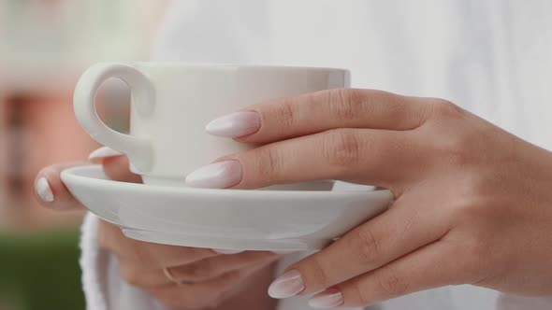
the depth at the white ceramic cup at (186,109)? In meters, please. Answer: 0.553 m
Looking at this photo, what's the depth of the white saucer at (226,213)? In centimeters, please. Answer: 49.2 cm
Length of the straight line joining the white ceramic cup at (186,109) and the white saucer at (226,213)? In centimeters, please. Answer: 7.9 cm
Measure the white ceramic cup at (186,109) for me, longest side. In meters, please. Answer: 0.123 m
